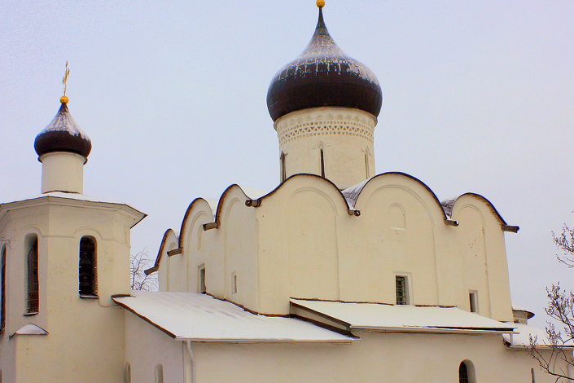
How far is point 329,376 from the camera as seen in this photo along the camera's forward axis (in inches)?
614

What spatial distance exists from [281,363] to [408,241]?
5.43 meters

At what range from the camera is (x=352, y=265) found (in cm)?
1827

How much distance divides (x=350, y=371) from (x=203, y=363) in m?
3.15

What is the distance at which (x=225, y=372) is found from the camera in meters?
14.4

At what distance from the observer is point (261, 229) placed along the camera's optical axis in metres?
17.4

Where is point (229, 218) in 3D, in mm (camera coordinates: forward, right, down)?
(18802, -1295, 618)

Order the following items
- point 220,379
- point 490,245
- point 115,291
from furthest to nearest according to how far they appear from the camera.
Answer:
point 490,245 > point 115,291 > point 220,379

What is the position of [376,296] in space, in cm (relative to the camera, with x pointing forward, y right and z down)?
(1839, 200, 234)

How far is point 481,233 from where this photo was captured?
2058cm

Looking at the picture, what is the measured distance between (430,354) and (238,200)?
5.39 metres

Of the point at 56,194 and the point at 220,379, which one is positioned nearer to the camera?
the point at 220,379

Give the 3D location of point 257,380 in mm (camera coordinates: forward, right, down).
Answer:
(14763, -526, 3374)

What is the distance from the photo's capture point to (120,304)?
16752mm

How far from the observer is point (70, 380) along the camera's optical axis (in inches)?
636

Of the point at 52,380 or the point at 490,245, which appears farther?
the point at 490,245

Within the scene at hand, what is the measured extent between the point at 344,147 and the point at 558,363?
741cm

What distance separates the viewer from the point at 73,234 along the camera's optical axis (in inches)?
672

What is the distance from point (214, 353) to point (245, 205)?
13.9 ft

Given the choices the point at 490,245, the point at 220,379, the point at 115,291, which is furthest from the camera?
the point at 490,245

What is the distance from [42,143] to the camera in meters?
18.1

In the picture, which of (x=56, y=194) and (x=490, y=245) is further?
(x=490, y=245)

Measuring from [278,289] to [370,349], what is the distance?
2.37 metres
